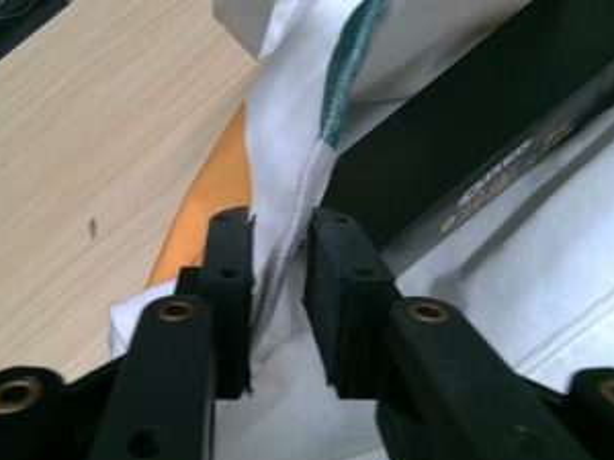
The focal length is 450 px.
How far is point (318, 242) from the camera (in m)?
0.100
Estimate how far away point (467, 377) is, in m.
0.060
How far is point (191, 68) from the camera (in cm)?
33.1
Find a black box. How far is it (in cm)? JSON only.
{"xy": [551, 68], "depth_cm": 19.0}
